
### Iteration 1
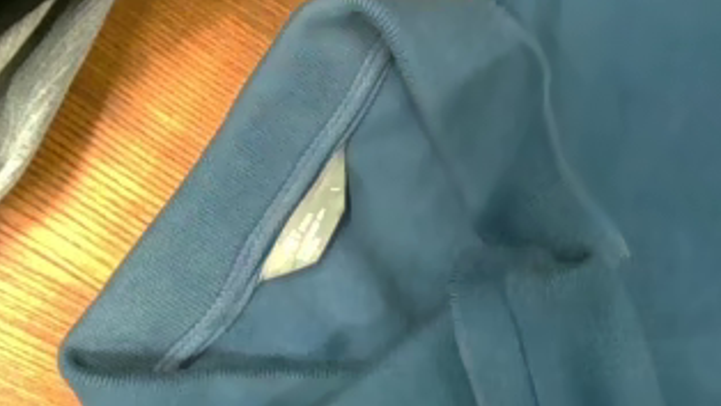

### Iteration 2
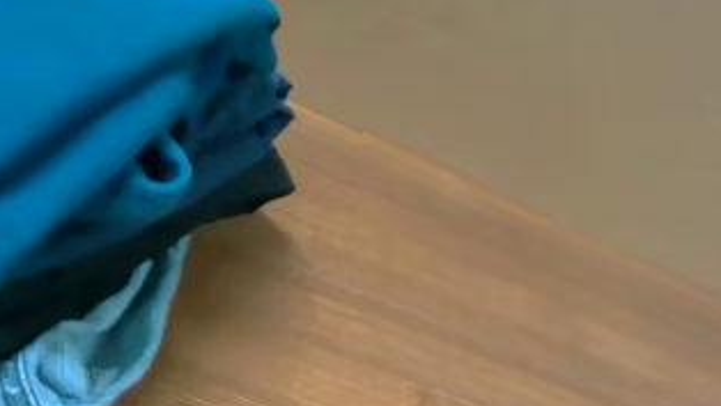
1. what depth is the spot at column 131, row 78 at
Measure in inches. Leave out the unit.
9.1
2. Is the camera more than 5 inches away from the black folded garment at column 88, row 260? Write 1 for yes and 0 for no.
1
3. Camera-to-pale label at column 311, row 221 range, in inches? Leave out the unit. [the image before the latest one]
9.9
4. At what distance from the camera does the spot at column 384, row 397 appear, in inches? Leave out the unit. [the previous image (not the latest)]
10.2
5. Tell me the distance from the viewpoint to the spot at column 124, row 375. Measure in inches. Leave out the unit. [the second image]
10.9
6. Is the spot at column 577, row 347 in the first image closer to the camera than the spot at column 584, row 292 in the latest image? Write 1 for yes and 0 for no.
1
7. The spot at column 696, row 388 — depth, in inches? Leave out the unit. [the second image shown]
20.1
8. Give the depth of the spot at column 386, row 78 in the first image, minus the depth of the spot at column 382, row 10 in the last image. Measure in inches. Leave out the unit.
-12.4
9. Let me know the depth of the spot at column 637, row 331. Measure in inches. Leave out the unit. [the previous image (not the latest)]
10.9
